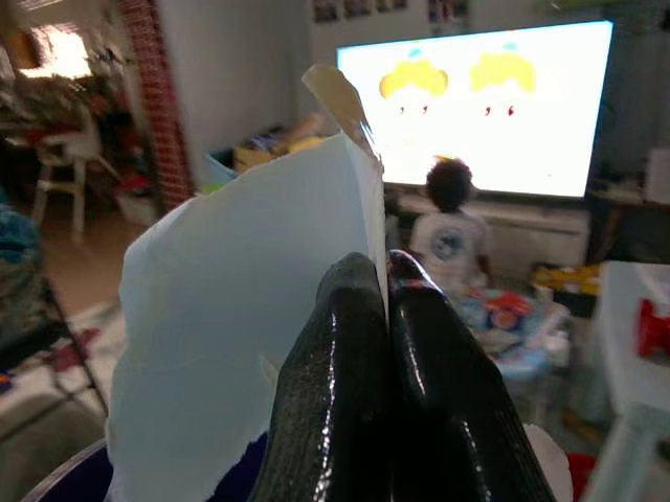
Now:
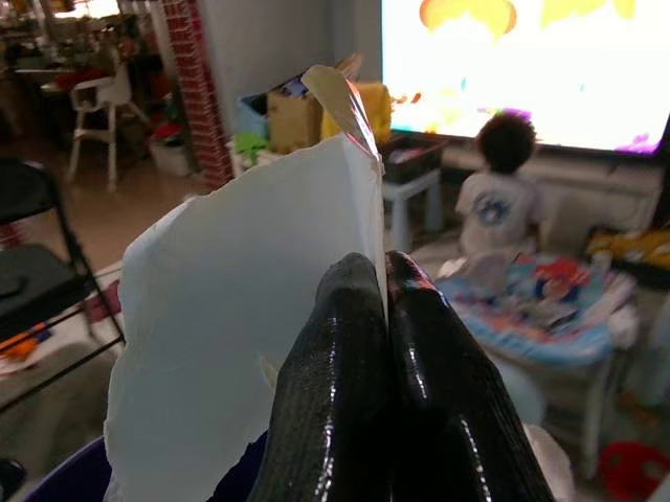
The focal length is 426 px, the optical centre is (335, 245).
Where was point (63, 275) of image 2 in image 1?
[34, 321]
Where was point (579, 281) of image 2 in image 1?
[524, 311]
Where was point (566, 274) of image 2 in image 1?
[513, 305]
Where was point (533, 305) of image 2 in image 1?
[485, 335]
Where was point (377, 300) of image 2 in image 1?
on the gripper
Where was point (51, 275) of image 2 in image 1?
[25, 321]
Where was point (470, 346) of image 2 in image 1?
on the gripper
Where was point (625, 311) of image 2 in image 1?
[558, 333]
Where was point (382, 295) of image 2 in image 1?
on the gripper
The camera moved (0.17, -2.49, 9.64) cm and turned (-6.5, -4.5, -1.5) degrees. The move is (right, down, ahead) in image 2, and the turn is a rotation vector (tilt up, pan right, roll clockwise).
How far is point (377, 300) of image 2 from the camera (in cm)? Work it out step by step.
Same point in image 1: it moves with the camera, so can't triangulate
Depth by eye ≈ 7.0 cm
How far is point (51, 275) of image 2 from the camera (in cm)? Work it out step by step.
Same point in image 1: (25, 321)
Lens distortion: small
With the camera's turn undone = (25, 321) rotated by (6.5, 4.5, 1.5) degrees = (76, 262)
Disparity in x = 76 - 51 = 25 px
Pixels from centre = 76 - 335 = -259 px
Depth = (focal length · move right - pixels from centre · move ahead) / disparity = (426 · 0.17 - (-259) · 9.64) / 25 = (72.42 - (-2496.76)) / 25 = 2569.18 / 25 = 102.8 cm
